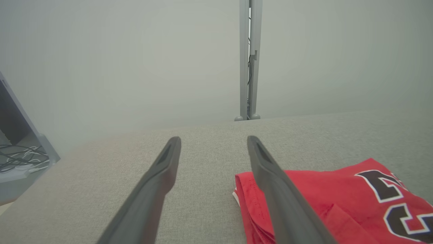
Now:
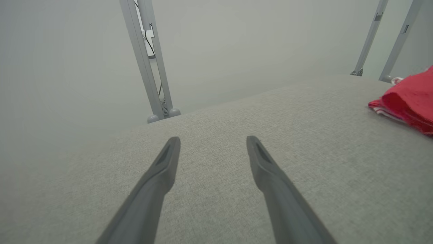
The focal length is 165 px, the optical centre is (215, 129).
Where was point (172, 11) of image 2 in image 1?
[273, 42]
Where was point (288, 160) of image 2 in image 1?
[350, 155]
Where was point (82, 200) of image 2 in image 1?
[227, 148]
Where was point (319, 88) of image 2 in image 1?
[396, 116]
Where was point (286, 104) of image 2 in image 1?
[359, 124]
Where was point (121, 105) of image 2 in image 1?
[221, 105]
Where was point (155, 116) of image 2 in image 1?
[241, 117]
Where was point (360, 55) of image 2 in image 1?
out of view
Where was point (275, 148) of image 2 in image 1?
[342, 148]
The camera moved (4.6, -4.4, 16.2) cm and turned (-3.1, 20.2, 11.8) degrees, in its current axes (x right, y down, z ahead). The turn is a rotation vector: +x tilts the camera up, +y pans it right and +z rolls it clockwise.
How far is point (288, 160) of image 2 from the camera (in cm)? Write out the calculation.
Same point in image 1: (350, 155)
Lens distortion: small
With the camera's turn undone = (350, 155) rotated by (3.1, -20.2, -11.8) degrees = (273, 124)
Disparity in y = 124 - 160 = -36 px
Pixels from centre = 124 - 129 = -5 px
Depth = (focal length * move down - pixels from centre * move ahead) / disparity = (165 * (-4.4) - (-5) * 16.2) / (-36) = (-726 - (-81)) / (-36) = -645 / (-36) = 17.9 cm
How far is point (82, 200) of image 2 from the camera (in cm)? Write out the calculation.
Same point in image 1: (227, 148)
Lens distortion: too large to triangulate
Estimated depth ~ 15.9 cm
